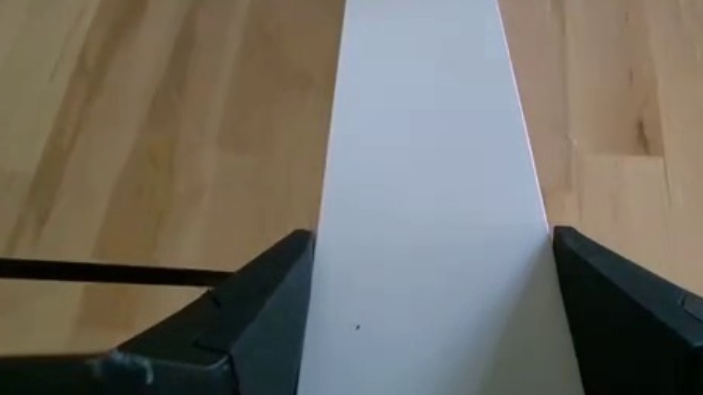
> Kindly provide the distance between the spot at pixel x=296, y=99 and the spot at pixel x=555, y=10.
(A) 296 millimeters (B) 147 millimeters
B
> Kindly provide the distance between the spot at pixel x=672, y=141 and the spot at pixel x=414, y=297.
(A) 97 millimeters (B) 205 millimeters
B
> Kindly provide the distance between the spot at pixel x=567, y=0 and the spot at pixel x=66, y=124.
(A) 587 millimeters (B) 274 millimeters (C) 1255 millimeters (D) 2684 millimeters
B
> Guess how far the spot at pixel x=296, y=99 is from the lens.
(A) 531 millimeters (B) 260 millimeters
B
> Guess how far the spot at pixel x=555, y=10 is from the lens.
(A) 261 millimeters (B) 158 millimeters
A
